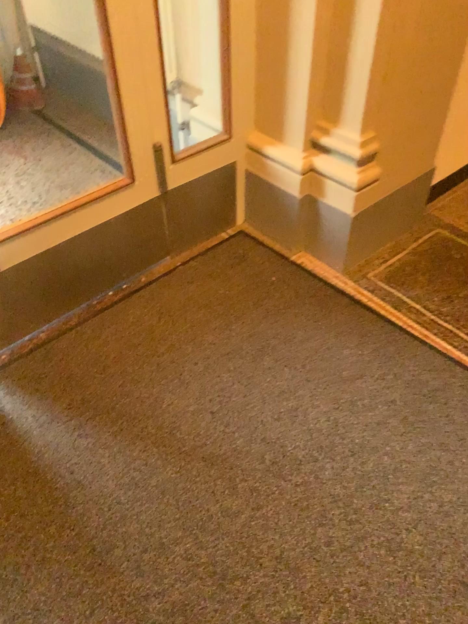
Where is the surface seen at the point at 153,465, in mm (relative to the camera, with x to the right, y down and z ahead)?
(-231, 467, 1510)

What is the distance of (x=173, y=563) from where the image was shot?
4.30 feet

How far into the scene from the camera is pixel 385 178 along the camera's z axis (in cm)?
202

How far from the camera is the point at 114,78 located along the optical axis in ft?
5.28

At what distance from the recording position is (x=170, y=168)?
1.97 m

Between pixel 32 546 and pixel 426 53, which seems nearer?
pixel 32 546

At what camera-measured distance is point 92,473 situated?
1493 mm

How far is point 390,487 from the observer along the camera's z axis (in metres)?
1.45

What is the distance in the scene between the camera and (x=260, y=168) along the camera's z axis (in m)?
2.10

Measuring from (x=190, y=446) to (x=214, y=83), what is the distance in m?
1.50

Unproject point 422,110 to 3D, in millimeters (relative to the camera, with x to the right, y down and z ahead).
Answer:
(707, -733, 1941)

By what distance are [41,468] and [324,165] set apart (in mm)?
1410

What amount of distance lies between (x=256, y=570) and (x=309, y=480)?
0.29 meters

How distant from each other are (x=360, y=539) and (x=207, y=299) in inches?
40.3

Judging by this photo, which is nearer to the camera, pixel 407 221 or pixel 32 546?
pixel 32 546

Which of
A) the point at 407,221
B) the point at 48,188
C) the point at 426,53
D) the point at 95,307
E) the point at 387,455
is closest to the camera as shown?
the point at 387,455

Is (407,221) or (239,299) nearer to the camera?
(239,299)

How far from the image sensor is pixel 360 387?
171 centimetres

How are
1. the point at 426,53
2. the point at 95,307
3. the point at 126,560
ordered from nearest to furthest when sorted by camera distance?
the point at 126,560 → the point at 426,53 → the point at 95,307

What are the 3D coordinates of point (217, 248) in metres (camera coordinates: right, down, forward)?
(-0.07, -0.25, 2.27)

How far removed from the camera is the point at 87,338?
189cm

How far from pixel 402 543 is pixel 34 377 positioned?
4.09 ft

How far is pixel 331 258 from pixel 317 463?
35.4 inches
